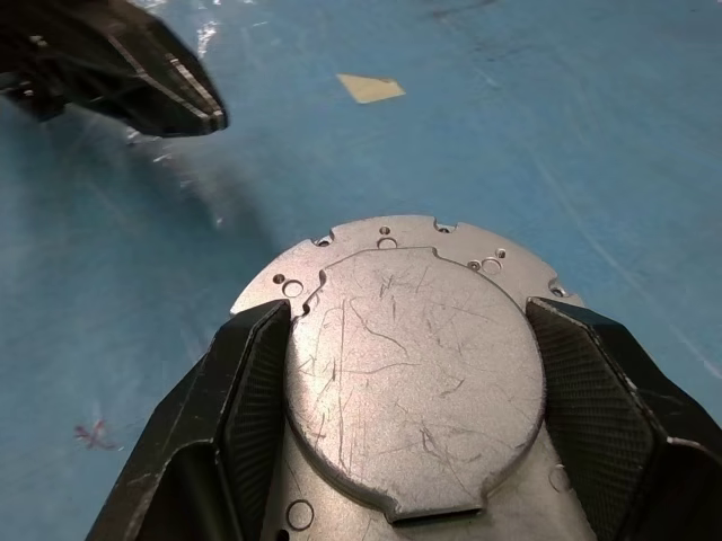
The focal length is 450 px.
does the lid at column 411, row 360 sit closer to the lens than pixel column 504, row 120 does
yep

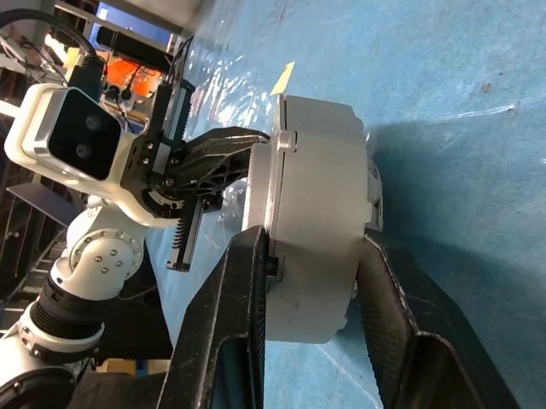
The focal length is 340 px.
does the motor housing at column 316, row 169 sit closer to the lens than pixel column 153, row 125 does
yep

